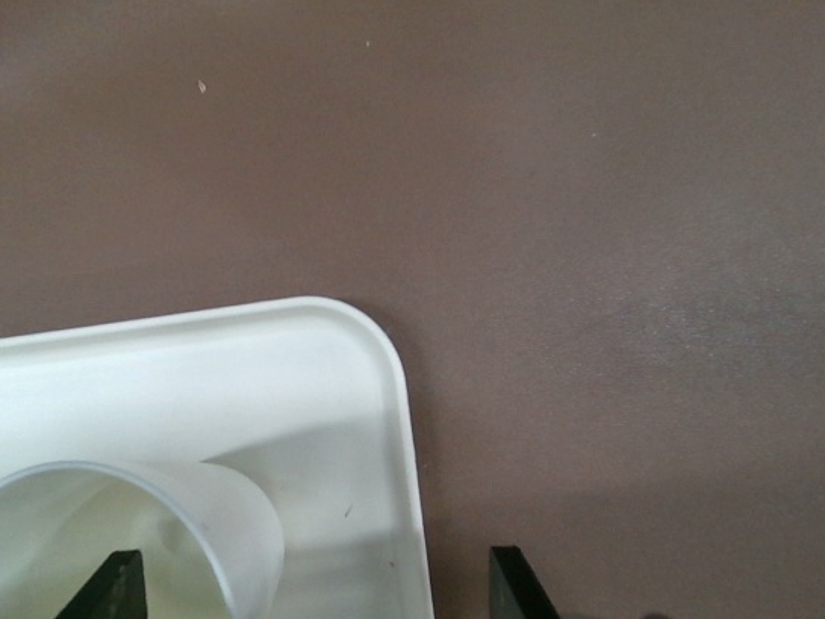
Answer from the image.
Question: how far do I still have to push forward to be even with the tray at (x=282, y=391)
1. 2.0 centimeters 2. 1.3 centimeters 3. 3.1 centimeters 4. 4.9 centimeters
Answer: 4

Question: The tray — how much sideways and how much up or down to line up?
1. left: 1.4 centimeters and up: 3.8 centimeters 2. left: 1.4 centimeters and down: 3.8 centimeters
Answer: 1

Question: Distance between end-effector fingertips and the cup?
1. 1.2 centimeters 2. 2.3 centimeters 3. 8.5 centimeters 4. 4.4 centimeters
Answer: 3

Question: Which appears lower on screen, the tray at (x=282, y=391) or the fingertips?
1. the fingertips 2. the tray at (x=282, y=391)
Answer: 1

